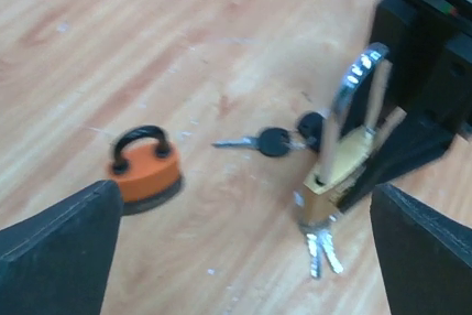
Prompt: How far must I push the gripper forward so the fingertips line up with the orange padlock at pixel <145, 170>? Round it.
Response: 0.07 meters or so.

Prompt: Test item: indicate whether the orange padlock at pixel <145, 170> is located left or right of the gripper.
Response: Left!

